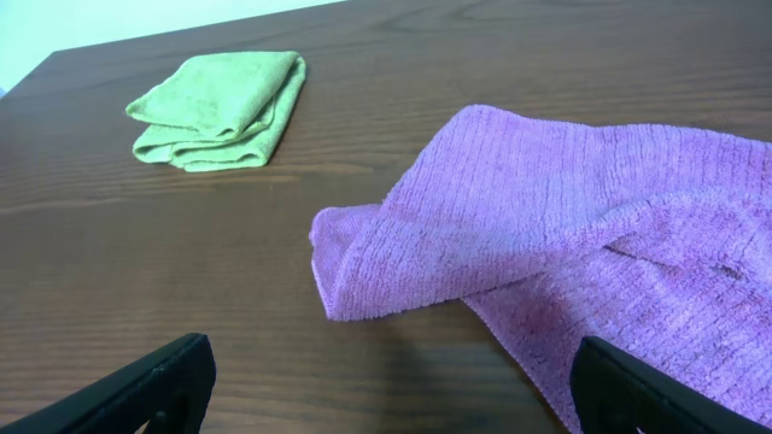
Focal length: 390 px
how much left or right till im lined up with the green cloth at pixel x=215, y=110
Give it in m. 0.159 metres to the left
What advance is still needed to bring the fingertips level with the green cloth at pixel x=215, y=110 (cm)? 29.2 centimetres
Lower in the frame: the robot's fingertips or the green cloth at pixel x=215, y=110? the robot's fingertips
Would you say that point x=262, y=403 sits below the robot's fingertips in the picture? yes
